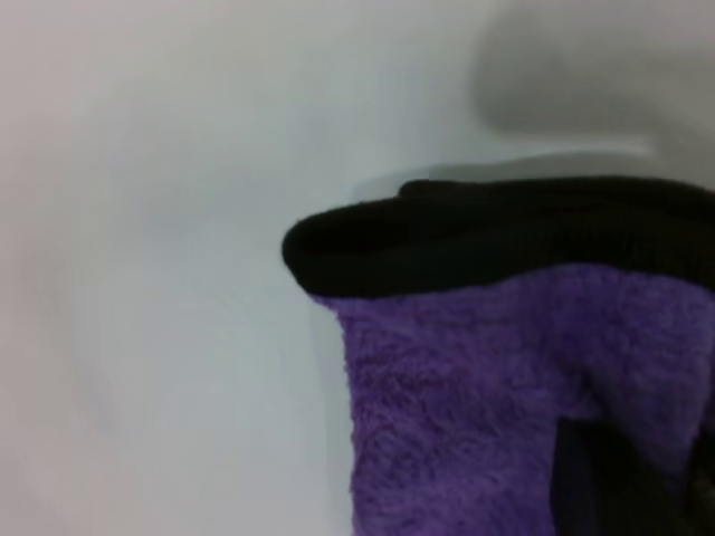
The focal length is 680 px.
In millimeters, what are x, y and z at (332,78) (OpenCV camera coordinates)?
(-5, -48, 166)

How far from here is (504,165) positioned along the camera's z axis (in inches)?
6.38

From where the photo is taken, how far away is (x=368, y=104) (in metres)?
0.165

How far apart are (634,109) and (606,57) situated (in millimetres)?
13

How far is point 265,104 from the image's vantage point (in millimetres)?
175

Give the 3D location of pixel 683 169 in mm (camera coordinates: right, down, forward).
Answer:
(74, -23, 153)

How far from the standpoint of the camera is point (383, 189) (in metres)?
0.170

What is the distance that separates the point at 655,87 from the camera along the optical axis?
0.149 m

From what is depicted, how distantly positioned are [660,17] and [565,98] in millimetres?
25

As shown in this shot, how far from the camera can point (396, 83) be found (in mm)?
162

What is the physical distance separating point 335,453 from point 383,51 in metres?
0.107

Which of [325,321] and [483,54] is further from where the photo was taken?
[325,321]

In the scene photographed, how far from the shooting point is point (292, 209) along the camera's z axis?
178mm

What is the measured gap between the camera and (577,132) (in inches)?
6.17

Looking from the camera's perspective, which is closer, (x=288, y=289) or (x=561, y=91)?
(x=561, y=91)

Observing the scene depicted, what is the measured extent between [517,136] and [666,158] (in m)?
0.033

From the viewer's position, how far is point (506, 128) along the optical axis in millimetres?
160

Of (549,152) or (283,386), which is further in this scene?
(283,386)

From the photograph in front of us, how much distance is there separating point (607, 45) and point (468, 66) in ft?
0.098

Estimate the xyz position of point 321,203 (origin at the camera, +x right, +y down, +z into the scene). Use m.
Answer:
(-0.008, -0.018, 0.175)

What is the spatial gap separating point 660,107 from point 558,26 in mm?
29
